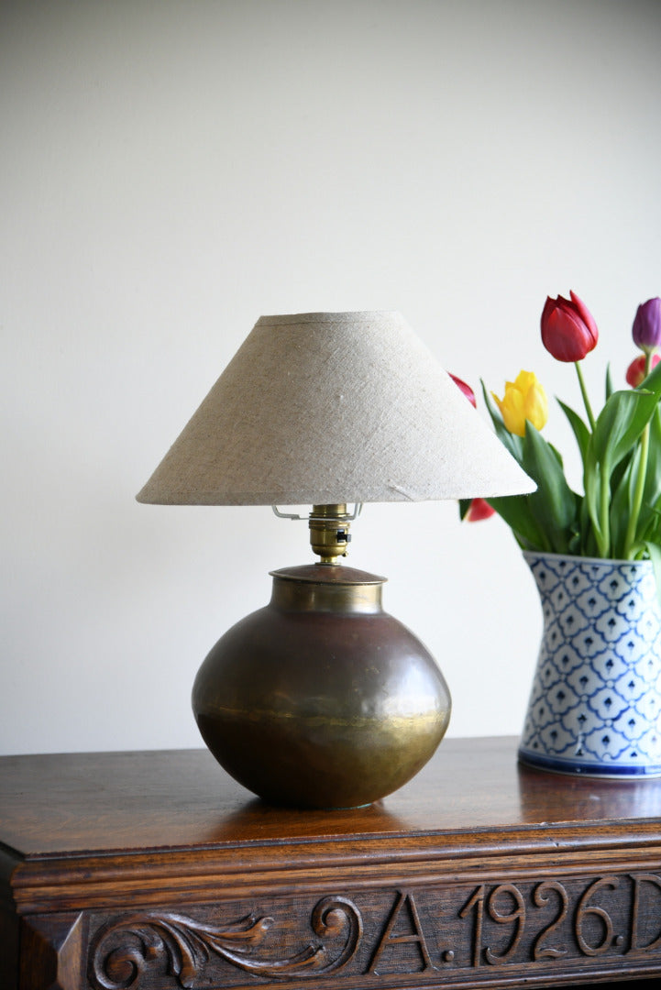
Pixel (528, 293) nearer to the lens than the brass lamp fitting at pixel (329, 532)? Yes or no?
no
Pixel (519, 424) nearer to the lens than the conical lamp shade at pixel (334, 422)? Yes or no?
no
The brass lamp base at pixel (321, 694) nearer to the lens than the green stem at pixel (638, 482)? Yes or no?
yes
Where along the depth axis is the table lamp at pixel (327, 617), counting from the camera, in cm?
145.0 centimetres
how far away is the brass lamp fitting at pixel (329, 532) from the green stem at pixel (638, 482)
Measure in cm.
33.3 centimetres
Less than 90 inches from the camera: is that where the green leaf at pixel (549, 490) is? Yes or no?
yes
